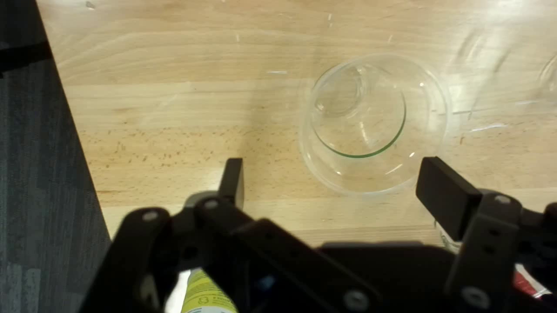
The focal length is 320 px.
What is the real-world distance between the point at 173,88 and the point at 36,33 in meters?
1.118

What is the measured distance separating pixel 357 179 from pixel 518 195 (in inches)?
7.24

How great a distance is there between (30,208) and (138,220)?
1.699m

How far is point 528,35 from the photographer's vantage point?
0.926ft

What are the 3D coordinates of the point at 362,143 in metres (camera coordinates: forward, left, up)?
(0.317, -0.082, 0.014)

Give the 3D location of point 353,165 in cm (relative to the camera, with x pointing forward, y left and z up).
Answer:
(32.7, -7.5, -0.8)

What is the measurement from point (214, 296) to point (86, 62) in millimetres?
250

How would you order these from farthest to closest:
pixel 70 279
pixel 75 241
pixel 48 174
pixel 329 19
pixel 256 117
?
pixel 70 279, pixel 75 241, pixel 48 174, pixel 256 117, pixel 329 19

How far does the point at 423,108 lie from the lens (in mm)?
306

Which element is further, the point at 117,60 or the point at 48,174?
the point at 48,174

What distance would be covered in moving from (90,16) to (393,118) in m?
0.282

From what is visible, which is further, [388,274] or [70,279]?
[70,279]

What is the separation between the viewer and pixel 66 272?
1.580 meters

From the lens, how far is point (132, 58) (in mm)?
282

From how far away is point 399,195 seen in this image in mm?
346

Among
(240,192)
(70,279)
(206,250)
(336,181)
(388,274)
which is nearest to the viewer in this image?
(388,274)

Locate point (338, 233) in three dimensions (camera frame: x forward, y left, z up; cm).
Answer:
(36.3, -6.7, -8.6)

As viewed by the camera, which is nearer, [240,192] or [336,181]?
[240,192]

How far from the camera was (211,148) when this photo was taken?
314 millimetres

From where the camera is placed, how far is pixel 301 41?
0.908ft

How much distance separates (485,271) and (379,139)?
252 millimetres

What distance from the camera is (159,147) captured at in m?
0.315

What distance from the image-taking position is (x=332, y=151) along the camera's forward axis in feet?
1.050
